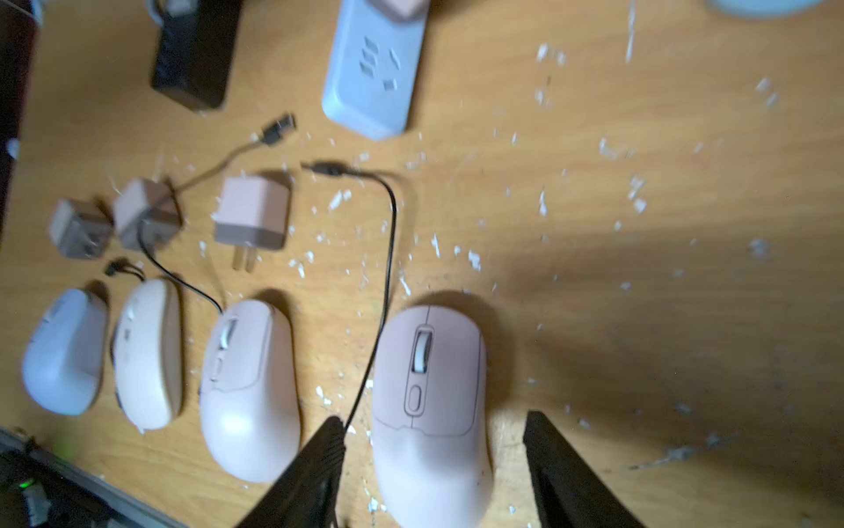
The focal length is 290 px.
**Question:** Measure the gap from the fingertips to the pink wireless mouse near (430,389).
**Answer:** approx. 37 millimeters

